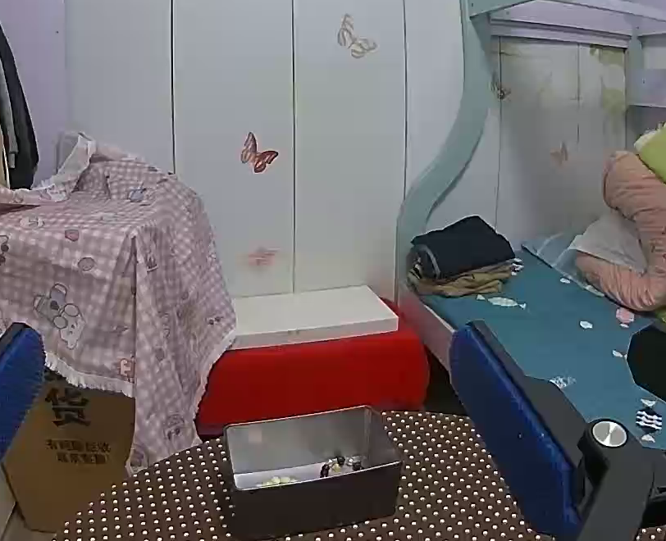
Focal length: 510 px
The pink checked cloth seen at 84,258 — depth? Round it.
roughly 0.9 meters
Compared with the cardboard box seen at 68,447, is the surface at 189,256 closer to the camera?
no
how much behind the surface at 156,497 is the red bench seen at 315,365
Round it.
roughly 1.1 meters
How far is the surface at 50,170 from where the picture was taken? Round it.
roughly 1.4 meters
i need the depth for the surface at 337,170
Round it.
roughly 1.7 meters
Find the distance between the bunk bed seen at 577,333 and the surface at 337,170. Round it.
roughly 1.0 meters
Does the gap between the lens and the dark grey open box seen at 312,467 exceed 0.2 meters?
yes
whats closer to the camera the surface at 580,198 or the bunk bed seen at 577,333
the bunk bed seen at 577,333
